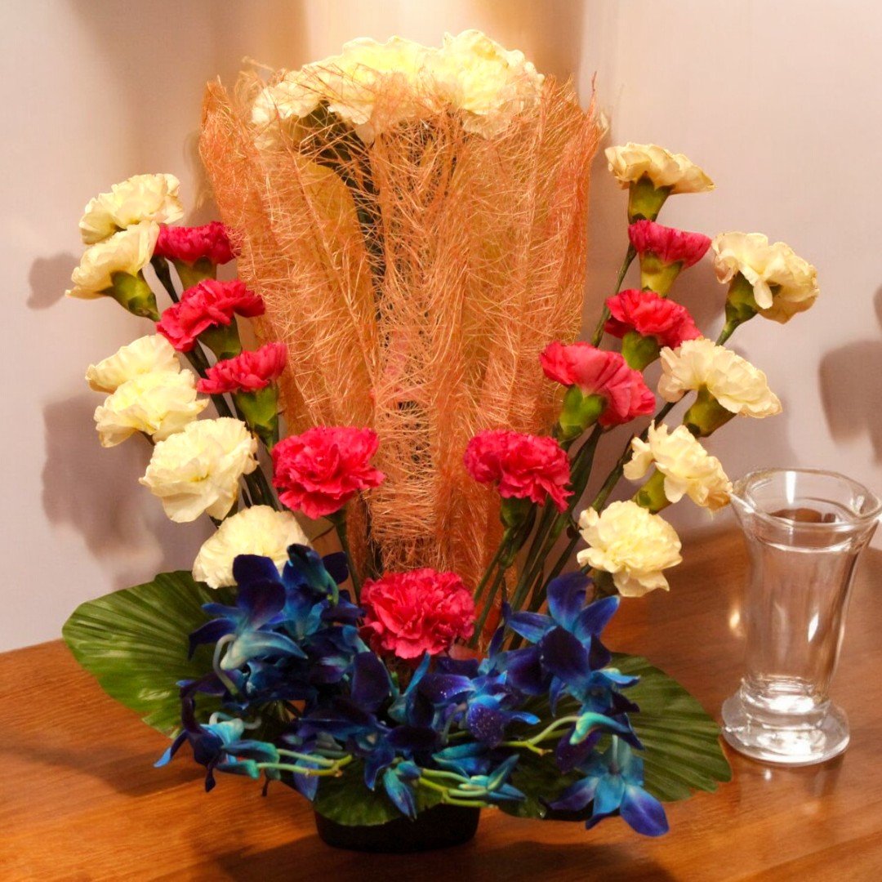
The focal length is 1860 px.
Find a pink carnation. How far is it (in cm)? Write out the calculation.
Position in the image: (599, 379)
Opposite edges: (545, 346), (652, 410)
Size in pixels = √((652 - 545)² + (410 - 346)²) = 125 px
True size ≈ 6.6 cm
Distance = focal length × true size / size in pixels = 1860 × 6.6 / 125 = 98.2 cm
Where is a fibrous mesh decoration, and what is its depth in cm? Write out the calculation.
Position in the image: (412, 287)
Opposite edges: (373, 86), (472, 583)
Size in pixels = √((472 - 373)² + (583 - 86)²) = 507 px
True size ≈ 28.0 cm
Distance = focal length × true size / size in pixels = 1860 × 28.0 / 507 = 102.7 cm
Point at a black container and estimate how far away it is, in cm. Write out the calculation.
Position in the image: (404, 831)
Opposite edges: (319, 837), (476, 825)
Size in pixels = √((476 - 319)² + (837 - 825)²) = 157 px
True size ≈ 8.3 cm
Distance = focal length × true size / size in pixels = 1860 × 8.3 / 157 = 98.3 cm
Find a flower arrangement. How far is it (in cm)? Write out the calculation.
Position in the image: (416, 445)
Opposite edges: (392, 44), (434, 804)
Size in pixels = √((434 - 392)² + (804 - 44)²) = 761 px
True size ≈ 41.2 cm
Distance = focal length × true size / size in pixels = 1860 × 41.2 / 761 = 100.7 cm
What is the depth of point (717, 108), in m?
1.29
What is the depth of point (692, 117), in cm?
127.7
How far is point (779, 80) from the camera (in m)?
1.31
